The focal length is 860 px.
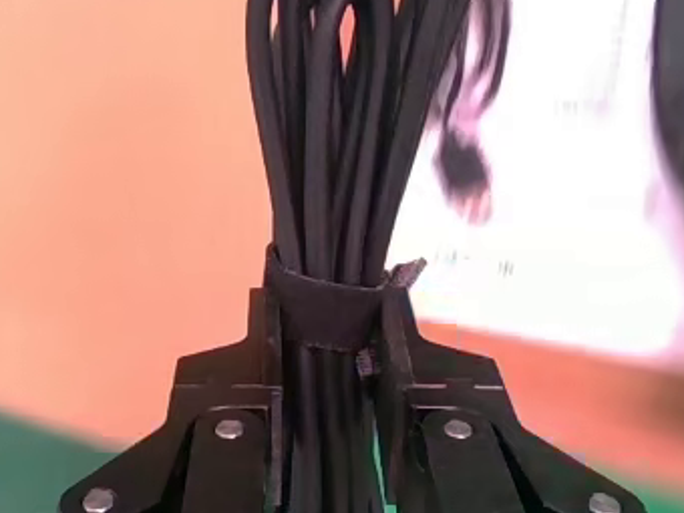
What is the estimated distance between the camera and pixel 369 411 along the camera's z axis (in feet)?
0.52

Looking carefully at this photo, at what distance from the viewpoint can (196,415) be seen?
121 millimetres

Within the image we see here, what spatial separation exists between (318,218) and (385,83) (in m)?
0.03

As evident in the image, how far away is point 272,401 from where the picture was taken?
0.13 metres

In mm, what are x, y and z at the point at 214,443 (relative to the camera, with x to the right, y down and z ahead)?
(-17, 25, 113)

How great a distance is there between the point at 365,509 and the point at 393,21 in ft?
0.28

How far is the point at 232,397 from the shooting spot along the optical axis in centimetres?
12.7

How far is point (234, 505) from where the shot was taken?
0.327ft

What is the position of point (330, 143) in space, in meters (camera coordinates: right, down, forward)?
(-0.002, -0.019, 0.150)

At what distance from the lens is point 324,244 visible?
15.2 cm

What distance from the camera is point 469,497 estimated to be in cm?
10.5

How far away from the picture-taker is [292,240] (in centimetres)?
15.4

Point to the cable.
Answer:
(353, 111)

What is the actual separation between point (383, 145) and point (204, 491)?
74 millimetres
